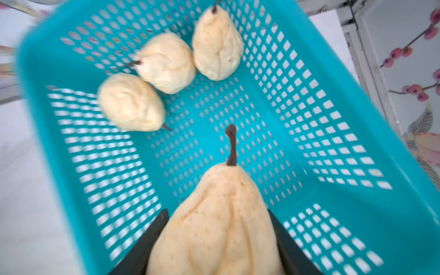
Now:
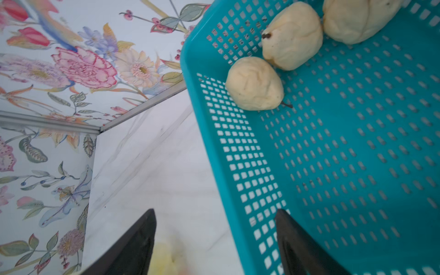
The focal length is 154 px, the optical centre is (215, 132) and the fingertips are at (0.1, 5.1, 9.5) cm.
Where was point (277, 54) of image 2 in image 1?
[152, 81]
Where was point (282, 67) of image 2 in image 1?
[162, 91]
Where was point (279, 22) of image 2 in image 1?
[149, 50]
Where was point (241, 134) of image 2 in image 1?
[119, 161]
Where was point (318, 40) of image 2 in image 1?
[189, 73]
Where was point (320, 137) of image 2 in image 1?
[196, 156]
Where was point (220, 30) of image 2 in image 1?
[84, 34]
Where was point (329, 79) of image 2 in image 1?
[202, 105]
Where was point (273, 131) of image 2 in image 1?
[159, 150]
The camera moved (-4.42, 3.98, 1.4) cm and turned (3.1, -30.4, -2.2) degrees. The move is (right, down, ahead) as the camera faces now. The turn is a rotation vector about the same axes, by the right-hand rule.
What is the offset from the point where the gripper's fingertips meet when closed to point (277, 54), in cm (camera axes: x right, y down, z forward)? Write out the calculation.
Same point in image 1: (152, 81)
Lens distortion: small
Corrected for the turn = (152, 81) rotated by (-3.1, 30.4, 2.2) degrees = (239, 92)
Disparity in x = 239 - 277 = -38 px
Pixels from centre = 239 - 215 = 24 px
Depth = (focal length * move right - pixels from centre * move ahead) / disparity = (154 * (-4.42) - 24 * 1.4) / (-38) = (-680.68 - 33.6) / (-38) = -714.28 / (-38) = 18.8 cm
Right of the camera ≈ 7.7 cm
Down from the camera ≈ -8.9 cm
From the fingertips = (right, down, depth) - fingertips = (7.7, -8.9, 18.8) - (0.1, 5.1, 9.5) = (7.6, -14.0, 9.3) cm
Would closing now pinch that exact spot? no
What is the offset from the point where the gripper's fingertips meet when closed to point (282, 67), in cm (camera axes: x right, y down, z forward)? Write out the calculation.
Same point in image 1: (162, 91)
Lens distortion: small
Corrected for the turn = (162, 91) rotated by (-3.1, 30.4, 2.2) degrees = (248, 101)
Disparity in x = 248 - 282 = -34 px
Pixels from centre = 248 - 215 = 33 px
Depth = (focal length * move right - pixels from centre * move ahead) / disparity = (154 * (-4.42) - 33 * 1.4) / (-34) = (-680.68 - 46.2) / (-34) = -726.88 / (-34) = 21.4 cm
Right of the camera ≈ 9.4 cm
Down from the camera ≈ -8.3 cm
From the fingertips = (right, down, depth) - fingertips = (9.4, -8.3, 21.4) - (0.1, 5.1, 9.5) = (9.3, -13.4, 11.9) cm
Would closing now pinch that exact spot? no
